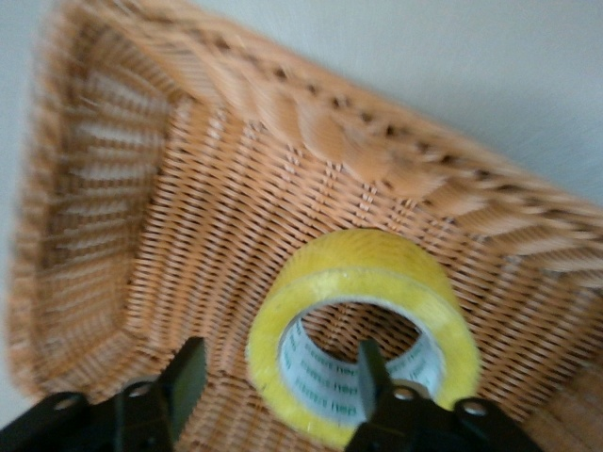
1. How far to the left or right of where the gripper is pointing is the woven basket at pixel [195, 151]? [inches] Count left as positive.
+2
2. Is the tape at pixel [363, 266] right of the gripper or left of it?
right
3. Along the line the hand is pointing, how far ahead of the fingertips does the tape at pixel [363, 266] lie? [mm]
10
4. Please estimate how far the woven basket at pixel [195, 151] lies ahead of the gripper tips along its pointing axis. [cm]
6
